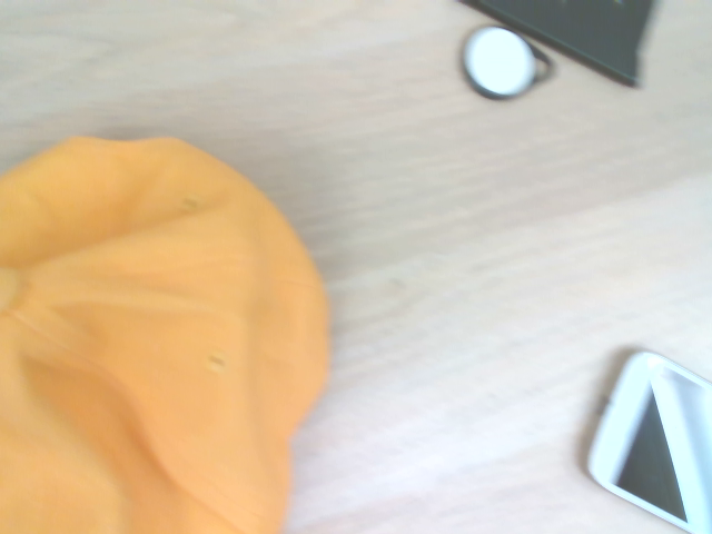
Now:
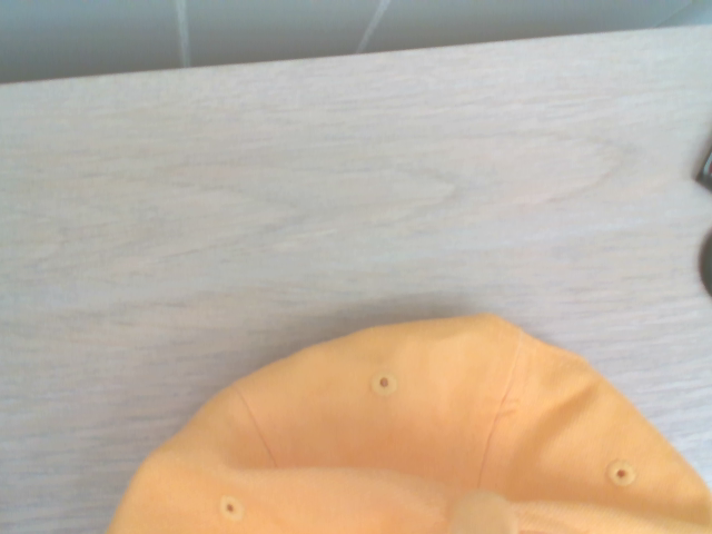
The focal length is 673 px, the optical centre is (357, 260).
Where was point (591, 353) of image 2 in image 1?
[373, 145]
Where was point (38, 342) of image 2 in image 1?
out of view
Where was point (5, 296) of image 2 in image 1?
out of view
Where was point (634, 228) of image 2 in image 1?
[402, 40]
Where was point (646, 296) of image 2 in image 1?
[417, 95]
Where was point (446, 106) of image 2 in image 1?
out of view
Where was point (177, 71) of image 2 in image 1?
out of view
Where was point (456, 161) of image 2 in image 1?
out of view
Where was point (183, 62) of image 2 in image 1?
out of view
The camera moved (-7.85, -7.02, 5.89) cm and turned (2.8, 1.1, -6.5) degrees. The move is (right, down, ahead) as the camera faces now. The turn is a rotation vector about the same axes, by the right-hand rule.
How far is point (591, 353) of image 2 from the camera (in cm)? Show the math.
Match in image 1: (373, 145)
Lens distortion: small
Without the rotation = (373, 145) rotated by (-2.8, -1.1, 6.5) degrees = (371, 180)
Disparity in x = 371 - 591 = -220 px
Pixels from centre = 371 - 357 = 14 px
Depth = (focal length * move right - pixels from centre * move ahead) / disparity = (673 * (-7.85) - 14 * 5.89) / (-220) = (-5283.05 - 82.46) / (-220) = -5365.51 / (-220) = 24.4 cm
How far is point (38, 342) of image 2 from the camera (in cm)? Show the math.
Match in image 1: out of view, so can't triangulate
Estimated depth ~ 20.9 cm
